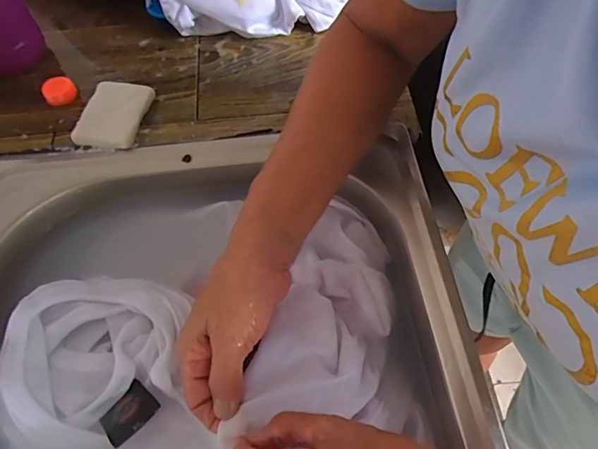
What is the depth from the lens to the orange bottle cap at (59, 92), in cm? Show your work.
Opposite edges: (40, 90), (77, 90)
Real span across the line of sight ≈ 3.8 cm
Apparent span = 77 − 40 = 37 px
Focal length ≈ 440 px
Distance = focal length × real span ÷ apparent span = 440 × 3.8 ÷ 37 = 45.2 cm
